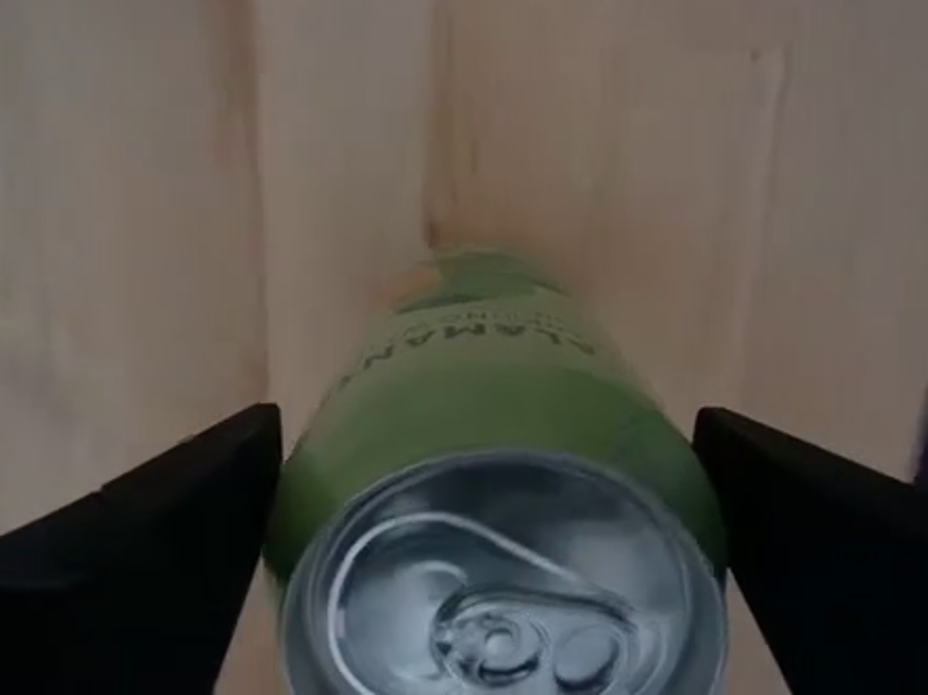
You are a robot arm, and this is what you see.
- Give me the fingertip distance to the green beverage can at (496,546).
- roughly 0.031 meters
